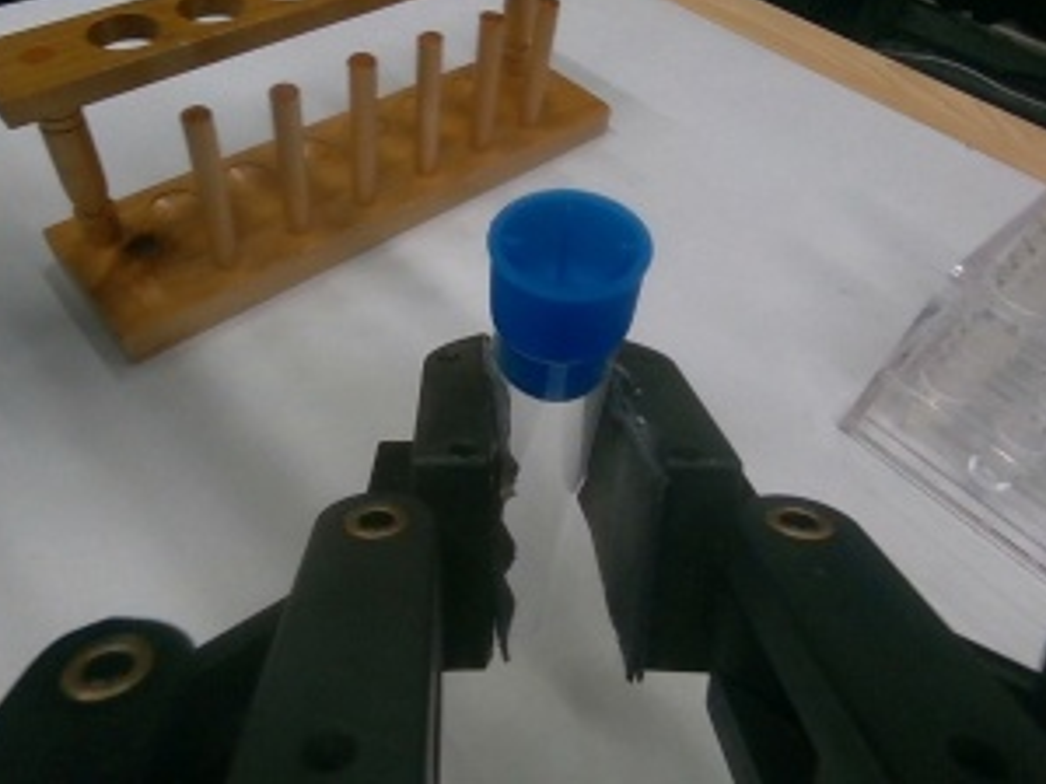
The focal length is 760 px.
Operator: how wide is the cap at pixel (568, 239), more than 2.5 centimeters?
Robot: No.
